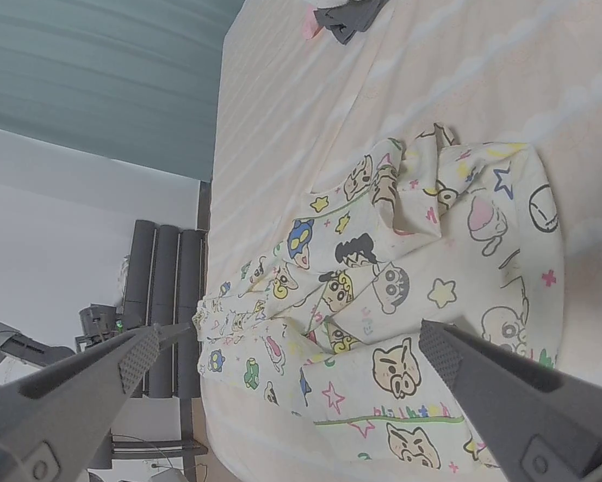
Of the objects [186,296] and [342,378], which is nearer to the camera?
[342,378]

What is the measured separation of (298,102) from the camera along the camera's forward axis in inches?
16.21

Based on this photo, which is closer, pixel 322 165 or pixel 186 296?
pixel 322 165

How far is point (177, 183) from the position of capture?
221.0 cm

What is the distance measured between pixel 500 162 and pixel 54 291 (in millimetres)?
2313

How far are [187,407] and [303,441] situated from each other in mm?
2072

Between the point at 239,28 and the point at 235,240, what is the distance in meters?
0.884

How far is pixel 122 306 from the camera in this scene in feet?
5.503

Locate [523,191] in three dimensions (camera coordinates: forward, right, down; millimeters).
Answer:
(157, 146, -26)

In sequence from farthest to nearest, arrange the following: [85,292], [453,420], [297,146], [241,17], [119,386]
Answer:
1. [85,292]
2. [241,17]
3. [297,146]
4. [453,420]
5. [119,386]

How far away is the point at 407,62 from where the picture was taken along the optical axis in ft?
0.784

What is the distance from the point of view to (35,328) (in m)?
1.421

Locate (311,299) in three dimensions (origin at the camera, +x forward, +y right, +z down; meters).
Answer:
(0.316, 0.012, 0.065)

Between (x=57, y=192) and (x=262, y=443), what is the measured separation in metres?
2.142

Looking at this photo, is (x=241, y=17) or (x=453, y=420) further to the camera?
(x=241, y=17)

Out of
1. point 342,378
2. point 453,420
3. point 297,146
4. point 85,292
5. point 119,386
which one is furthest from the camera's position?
point 85,292

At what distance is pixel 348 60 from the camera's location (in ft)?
1.044

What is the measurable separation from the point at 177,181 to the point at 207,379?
204.3 centimetres

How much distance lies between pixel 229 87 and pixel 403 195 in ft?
2.660

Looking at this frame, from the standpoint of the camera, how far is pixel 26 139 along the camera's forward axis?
1.447 meters

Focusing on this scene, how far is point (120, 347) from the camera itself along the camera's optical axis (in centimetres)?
7.3

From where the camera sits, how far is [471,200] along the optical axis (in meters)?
0.188

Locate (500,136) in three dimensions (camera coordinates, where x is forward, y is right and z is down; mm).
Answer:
(170, 145, -68)
